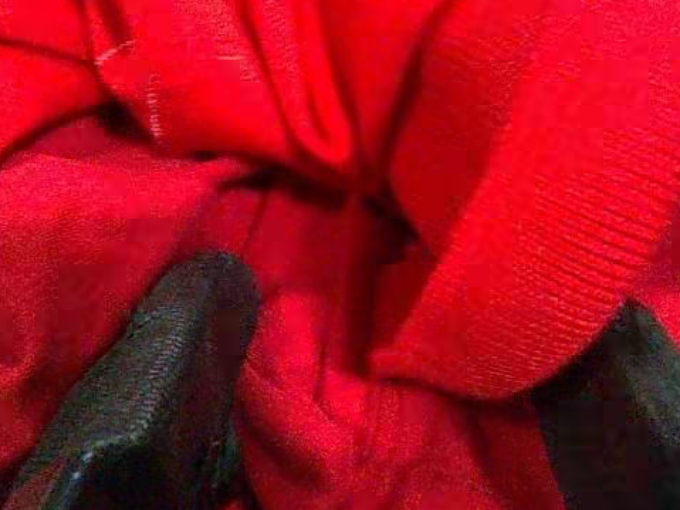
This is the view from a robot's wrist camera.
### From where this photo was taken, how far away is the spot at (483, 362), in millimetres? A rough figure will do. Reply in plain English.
I'd estimate 75 mm.

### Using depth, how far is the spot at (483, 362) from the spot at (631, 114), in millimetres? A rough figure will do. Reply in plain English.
Close to 35 mm.

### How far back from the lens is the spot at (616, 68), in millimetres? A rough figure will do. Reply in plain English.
Depth: 64 mm.

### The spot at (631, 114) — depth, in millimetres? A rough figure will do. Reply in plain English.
The camera is 63 mm from the spot at (631, 114).

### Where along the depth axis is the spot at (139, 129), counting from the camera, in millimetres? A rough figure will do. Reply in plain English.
It's roughly 95 mm from the lens.

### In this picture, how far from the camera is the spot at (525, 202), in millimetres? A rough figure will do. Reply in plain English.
I'd say 66 mm.

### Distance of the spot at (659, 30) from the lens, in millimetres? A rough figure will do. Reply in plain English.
It's 64 mm away.

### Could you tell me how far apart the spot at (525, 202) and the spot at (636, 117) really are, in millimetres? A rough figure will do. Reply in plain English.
I get 15 mm.

